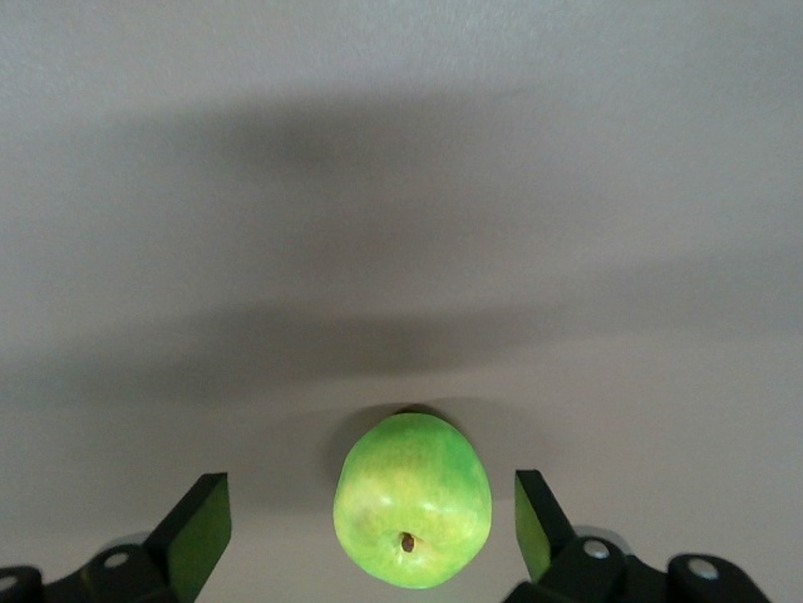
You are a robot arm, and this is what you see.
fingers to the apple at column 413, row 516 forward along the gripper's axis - 55mm
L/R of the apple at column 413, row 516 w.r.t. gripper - Right
